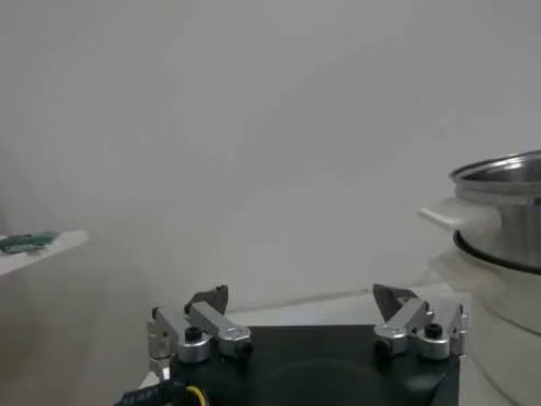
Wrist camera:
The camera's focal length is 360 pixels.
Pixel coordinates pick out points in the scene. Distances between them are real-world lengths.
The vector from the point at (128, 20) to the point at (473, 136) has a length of 0.622 m.
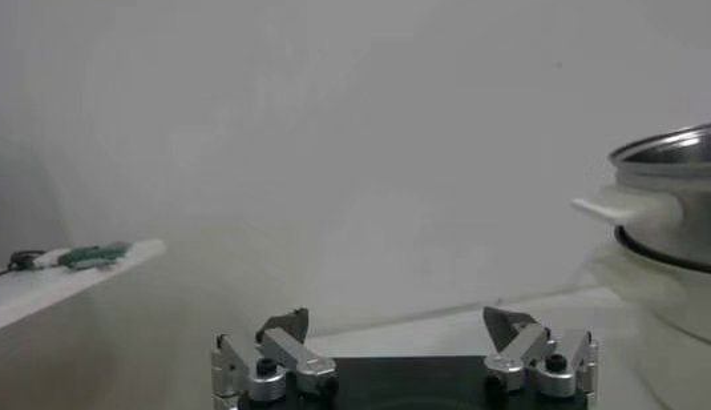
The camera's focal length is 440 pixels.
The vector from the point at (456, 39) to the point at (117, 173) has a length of 0.542 m.
